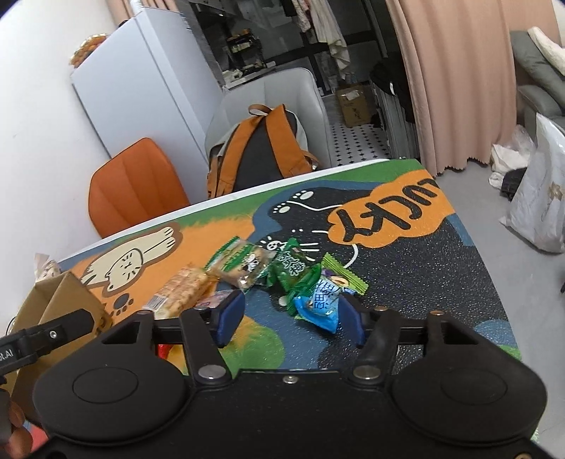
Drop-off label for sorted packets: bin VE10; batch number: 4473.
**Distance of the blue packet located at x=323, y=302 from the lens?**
Around 7.6 inches

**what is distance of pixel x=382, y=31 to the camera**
Around 80.1 inches

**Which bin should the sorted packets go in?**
The sorted packets should go in bin VE10.

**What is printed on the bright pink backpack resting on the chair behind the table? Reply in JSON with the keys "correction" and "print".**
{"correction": "The backpack is orange and dark, not bright pink.", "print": null}

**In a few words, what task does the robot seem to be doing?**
Picking up or sorting snack packets

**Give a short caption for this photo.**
Gripper facing snack packets on a colourful table

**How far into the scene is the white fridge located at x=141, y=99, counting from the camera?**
Around 34.9 inches

